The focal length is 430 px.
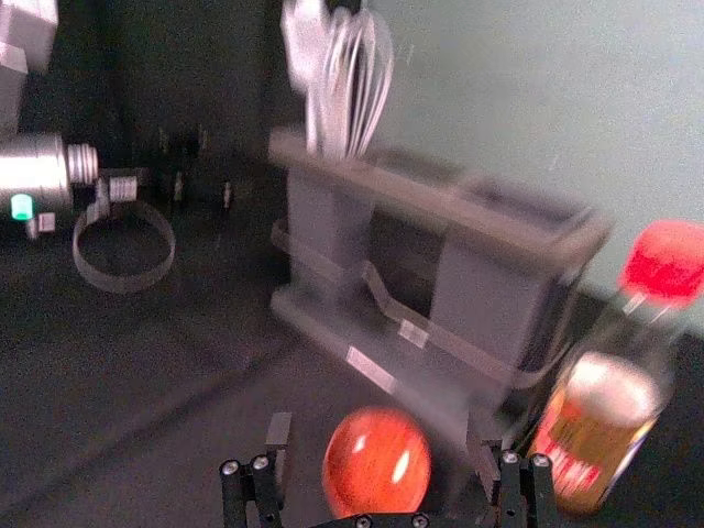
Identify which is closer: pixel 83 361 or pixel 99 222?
pixel 83 361

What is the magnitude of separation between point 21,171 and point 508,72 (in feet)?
2.30

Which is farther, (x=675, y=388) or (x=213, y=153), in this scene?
(x=213, y=153)

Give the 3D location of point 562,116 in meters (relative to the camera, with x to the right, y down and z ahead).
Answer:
(0.342, -0.241, 0.696)

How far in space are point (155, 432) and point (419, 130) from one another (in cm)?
76.2

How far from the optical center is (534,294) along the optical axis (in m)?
0.22

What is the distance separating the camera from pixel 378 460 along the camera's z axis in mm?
262

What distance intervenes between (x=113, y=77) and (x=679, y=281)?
81.9 cm

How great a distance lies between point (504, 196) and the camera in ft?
0.85

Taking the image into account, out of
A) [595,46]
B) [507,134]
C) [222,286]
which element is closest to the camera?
[222,286]

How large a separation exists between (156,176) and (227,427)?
0.23m

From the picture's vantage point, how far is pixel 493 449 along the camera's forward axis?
5.56 inches

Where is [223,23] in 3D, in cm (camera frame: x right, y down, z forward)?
(-22.8, -43.4, 77.1)

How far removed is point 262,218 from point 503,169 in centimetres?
46.9

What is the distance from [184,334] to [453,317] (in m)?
0.23

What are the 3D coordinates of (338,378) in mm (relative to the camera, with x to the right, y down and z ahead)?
(-10, 89, 338)

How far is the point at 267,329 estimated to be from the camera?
385 millimetres

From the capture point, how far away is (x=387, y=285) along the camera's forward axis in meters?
0.46

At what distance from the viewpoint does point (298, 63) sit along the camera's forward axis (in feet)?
0.96

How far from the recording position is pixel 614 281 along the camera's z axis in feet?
2.41

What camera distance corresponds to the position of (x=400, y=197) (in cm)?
24.9

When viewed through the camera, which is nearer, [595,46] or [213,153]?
[595,46]

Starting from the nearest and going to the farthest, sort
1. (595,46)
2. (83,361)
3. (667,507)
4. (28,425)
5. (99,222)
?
(667,507)
(28,425)
(83,361)
(99,222)
(595,46)
